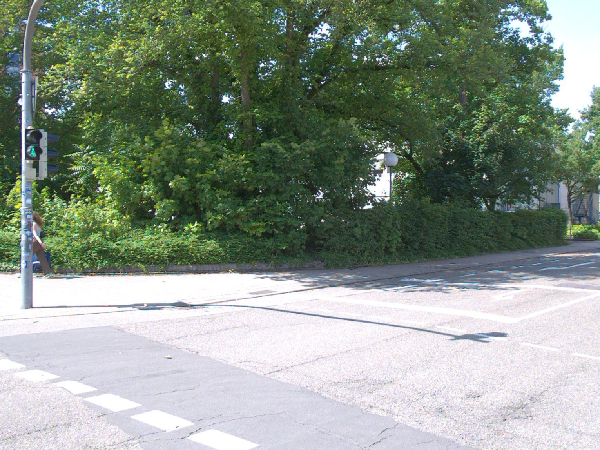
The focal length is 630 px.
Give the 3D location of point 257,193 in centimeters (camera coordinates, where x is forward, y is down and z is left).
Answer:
(2054, -99, 138)

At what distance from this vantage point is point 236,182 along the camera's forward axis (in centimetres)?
1946

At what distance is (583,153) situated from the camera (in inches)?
1821

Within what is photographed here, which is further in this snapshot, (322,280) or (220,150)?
(220,150)

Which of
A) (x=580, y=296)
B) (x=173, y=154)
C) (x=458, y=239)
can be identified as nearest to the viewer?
(x=580, y=296)

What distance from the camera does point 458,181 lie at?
2857 cm

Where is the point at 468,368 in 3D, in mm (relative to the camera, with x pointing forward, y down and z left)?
(6685, 1436, -1768)

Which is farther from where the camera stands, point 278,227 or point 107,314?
point 278,227

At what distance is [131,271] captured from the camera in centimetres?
1714

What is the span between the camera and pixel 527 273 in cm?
1790

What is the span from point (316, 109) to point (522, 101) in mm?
11419

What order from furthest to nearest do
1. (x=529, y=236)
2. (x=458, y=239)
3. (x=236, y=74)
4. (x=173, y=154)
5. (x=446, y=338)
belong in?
(x=529, y=236)
(x=458, y=239)
(x=236, y=74)
(x=173, y=154)
(x=446, y=338)

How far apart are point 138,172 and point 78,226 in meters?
2.55

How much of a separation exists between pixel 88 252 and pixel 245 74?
6759 mm

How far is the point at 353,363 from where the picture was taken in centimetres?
700

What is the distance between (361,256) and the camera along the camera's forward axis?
21.3m

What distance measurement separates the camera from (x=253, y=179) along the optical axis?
19.0 m

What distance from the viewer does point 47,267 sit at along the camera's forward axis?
1595 centimetres

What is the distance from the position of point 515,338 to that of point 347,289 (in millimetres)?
6637

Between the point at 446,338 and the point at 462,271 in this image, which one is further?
the point at 462,271

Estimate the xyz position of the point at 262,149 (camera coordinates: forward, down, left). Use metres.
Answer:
(18.84, -2.13, 1.12)

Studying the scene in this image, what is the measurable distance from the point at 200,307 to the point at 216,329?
2844 mm

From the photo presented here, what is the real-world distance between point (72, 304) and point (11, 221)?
692cm
